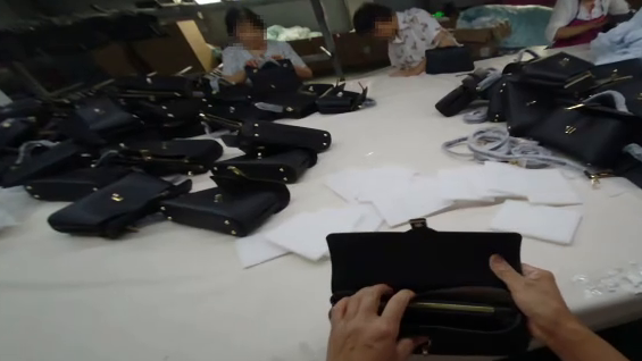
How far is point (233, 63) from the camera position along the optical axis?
2.168 metres

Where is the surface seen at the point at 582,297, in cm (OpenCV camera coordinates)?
(37.7, 23.0, 43.0)

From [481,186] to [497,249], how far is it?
0.376 metres

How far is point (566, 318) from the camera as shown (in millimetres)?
294

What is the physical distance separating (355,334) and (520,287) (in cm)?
18.5

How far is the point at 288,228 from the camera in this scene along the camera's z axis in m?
0.782

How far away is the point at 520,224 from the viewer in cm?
58.6

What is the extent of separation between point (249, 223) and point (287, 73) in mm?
1327

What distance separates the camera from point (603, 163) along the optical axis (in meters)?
0.677

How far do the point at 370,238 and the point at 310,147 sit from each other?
67.2 cm

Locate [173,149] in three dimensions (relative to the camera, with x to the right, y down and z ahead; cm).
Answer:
(-42.8, -12.2, 127.2)

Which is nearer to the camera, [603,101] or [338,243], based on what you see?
[338,243]

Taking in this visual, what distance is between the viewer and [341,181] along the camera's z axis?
3.024 ft

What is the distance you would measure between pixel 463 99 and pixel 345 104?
0.475m

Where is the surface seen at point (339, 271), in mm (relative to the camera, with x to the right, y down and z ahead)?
(24, 151, 450)

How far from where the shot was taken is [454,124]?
1097 millimetres

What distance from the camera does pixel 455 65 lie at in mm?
1631

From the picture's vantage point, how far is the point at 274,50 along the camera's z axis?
2.101 m

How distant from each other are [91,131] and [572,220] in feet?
4.897
